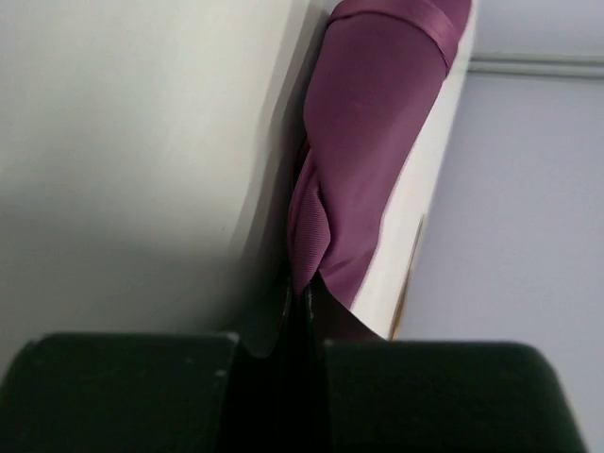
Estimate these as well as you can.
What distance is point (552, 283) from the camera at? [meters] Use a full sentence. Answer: Point (552, 283) is at a depth of 0.549 m.
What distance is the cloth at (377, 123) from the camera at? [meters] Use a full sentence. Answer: The cloth at (377, 123) is at a depth of 0.120 m.
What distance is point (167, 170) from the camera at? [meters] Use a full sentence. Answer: Point (167, 170) is at a depth of 0.083 m.
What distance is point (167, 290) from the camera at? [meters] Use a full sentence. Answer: Point (167, 290) is at a depth of 0.092 m.
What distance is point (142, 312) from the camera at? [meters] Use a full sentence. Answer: Point (142, 312) is at a depth of 0.086 m.
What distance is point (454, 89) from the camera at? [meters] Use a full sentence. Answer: Point (454, 89) is at a depth of 0.508 m.
